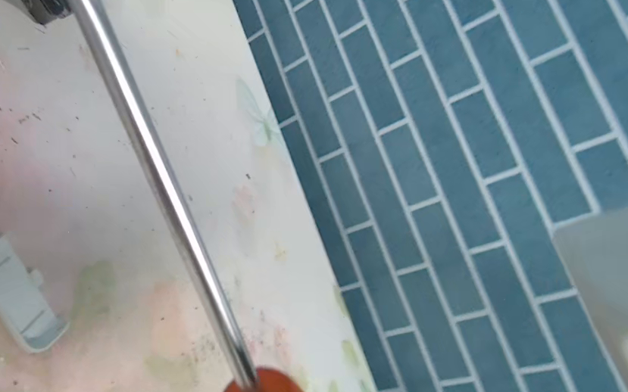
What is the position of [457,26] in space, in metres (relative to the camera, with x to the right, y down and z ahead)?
(0.151, -0.180, 0.635)

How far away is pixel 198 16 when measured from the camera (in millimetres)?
537

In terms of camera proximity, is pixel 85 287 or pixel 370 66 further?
pixel 370 66

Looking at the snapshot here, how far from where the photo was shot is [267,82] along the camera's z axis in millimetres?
721

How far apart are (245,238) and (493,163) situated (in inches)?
12.17

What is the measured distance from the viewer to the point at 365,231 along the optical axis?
27.11 inches

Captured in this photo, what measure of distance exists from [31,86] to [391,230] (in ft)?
1.59

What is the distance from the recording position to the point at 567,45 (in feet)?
1.97

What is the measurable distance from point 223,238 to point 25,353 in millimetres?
217

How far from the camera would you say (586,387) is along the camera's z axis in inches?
24.41

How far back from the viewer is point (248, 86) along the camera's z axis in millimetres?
601

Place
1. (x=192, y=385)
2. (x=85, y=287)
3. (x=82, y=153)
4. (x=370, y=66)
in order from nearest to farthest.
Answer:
1. (x=85, y=287)
2. (x=82, y=153)
3. (x=192, y=385)
4. (x=370, y=66)

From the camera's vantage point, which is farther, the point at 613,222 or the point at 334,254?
the point at 334,254

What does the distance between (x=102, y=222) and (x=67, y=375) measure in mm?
92

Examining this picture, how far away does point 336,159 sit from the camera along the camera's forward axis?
2.279 ft

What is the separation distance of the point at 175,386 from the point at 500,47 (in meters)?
0.49

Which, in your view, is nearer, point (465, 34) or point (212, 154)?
point (212, 154)

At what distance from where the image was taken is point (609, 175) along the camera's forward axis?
0.60 metres

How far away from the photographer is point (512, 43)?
61.7 cm

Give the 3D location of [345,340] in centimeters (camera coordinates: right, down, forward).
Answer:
(2.6, 14.7, 59.5)

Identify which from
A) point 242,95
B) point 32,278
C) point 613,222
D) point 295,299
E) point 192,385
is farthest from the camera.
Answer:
point 242,95

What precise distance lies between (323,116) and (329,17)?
121 mm

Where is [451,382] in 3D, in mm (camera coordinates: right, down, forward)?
(145, 200, 665)
